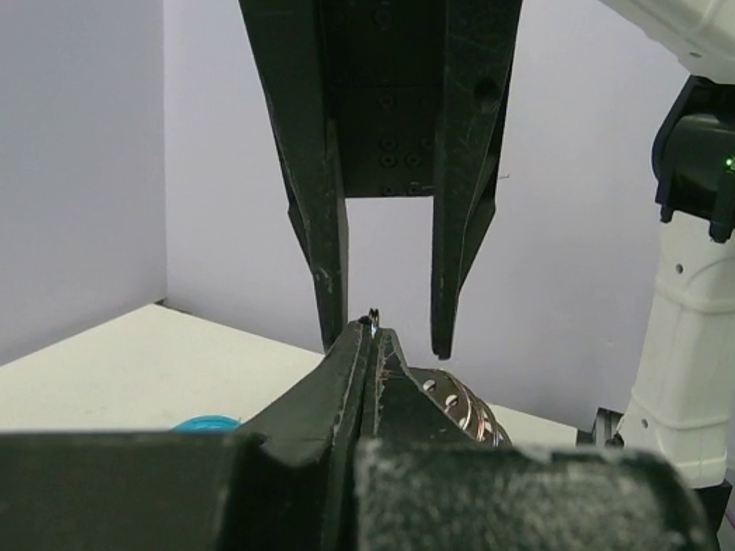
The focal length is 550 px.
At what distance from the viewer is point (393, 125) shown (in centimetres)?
20.0

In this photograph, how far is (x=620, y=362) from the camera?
70.7cm

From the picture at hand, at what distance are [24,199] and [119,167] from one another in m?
0.16

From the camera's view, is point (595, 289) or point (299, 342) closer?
point (595, 289)

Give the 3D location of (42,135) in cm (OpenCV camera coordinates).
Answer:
(-41.5, -17.9, 71.7)

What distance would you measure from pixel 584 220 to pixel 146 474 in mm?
710

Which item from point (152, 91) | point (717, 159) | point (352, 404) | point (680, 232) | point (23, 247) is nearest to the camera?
point (352, 404)

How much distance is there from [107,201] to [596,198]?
691 millimetres

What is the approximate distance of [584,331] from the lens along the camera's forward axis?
0.71 m

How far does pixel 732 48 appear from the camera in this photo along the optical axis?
11.09 inches

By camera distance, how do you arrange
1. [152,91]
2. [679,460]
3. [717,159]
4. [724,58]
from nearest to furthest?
[724,58] < [717,159] < [679,460] < [152,91]

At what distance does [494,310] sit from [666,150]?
42.9 centimetres

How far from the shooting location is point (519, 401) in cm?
77.8

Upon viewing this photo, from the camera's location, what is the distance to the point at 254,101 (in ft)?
2.72

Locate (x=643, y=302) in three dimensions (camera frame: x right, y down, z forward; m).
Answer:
(0.346, 0.034, 0.675)

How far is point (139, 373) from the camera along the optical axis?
735 millimetres

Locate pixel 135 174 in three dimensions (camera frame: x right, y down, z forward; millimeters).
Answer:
(-362, -158, 874)

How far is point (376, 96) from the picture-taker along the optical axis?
19.2 centimetres

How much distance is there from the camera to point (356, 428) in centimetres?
8.1

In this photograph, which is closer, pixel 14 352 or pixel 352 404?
pixel 352 404

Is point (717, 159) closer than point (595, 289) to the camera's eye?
Yes

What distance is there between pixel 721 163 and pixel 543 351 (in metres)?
0.47

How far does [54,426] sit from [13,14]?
0.47 meters
